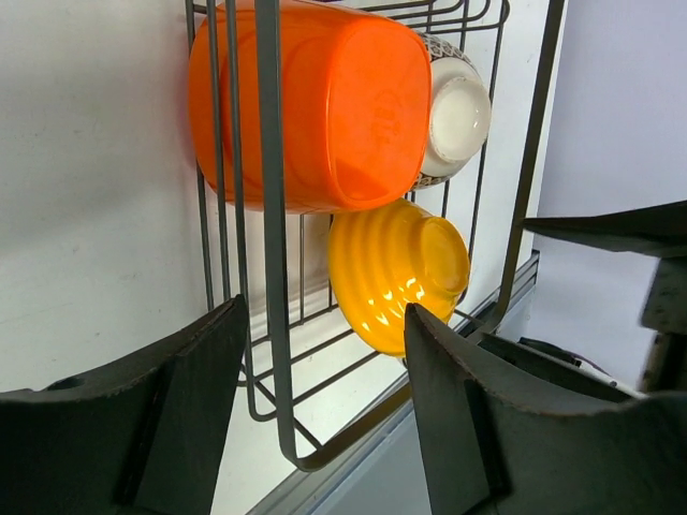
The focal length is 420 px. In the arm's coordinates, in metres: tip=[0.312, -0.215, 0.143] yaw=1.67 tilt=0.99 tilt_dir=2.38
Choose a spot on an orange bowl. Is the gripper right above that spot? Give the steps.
Orange bowl: at (356, 72)
Going straight down, the gripper lands at: (155, 244)
Error right in the image ~ 0.046 m
Error up in the image ~ 0.084 m
Image right, in the arm's axes = (cos(yaw), sin(yaw)) = (cos(1.67), sin(1.67)) = (-0.099, 0.995)
Image up, in the arm's axes = (-sin(yaw), cos(yaw)) = (-0.995, -0.099)
Move = error right * image right + error up * image up = 0.046 * (-0.099, 0.995) + 0.084 * (-0.995, -0.099) = (-0.088, 0.037) m
New position = tip + move = (0.312, -0.215) + (-0.088, 0.037) = (0.224, -0.178) m
Distance to move = sqrt((-0.088)**2 + 0.037**2) = 0.095 m
Lined up (within 0.02 m)? 0.095 >= 0.02, so no
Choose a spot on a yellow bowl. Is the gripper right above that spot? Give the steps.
Yellow bowl: at (397, 254)
Going straight down, the gripper lands at: (155, 244)
Error right in the image ~ 0.116 m
Error up in the image ~ -0.016 m
Image right, in the arm's axes = (cos(yaw), sin(yaw)) = (cos(1.67), sin(1.67)) = (-0.099, 0.995)
Image up, in the arm's axes = (-sin(yaw), cos(yaw)) = (-0.995, -0.099)
Move = error right * image right + error up * image up = 0.116 * (-0.099, 0.995) + (-0.016) * (-0.995, -0.099) = (0.004, 0.117) m
New position = tip + move = (0.312, -0.215) + (0.004, 0.117) = (0.316, -0.098) m
Distance to move = sqrt(0.004**2 + 0.117**2) = 0.117 m
Lined up (within 0.02 m)? 0.117 >= 0.02, so no
